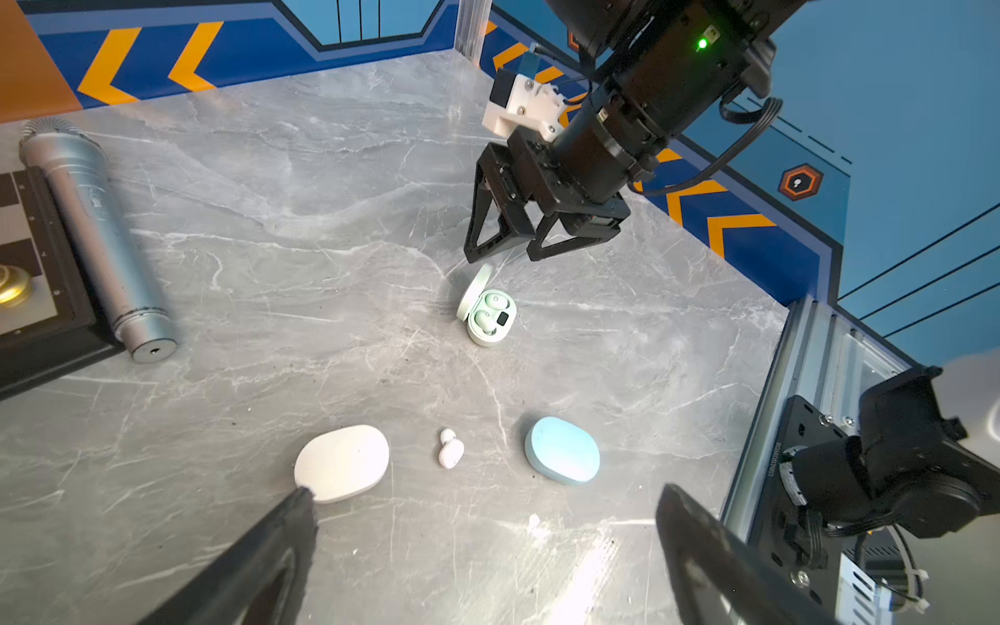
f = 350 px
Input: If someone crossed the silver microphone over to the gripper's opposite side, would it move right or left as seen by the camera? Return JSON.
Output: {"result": "right"}
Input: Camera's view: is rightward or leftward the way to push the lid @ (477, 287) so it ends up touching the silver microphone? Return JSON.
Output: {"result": "leftward"}
